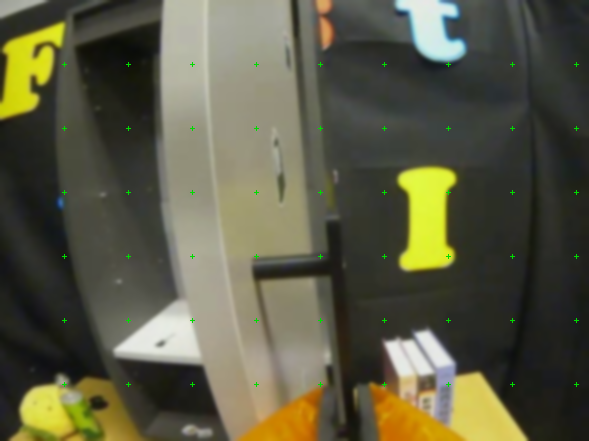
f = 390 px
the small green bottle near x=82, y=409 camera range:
65.5 cm.
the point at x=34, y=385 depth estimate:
93.1 cm.
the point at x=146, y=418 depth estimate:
58.7 cm.
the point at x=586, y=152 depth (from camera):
76.4 cm.
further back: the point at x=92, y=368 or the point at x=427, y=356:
The point at x=92, y=368.
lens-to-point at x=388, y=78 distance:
91.8 cm.
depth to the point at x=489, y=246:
95.9 cm.
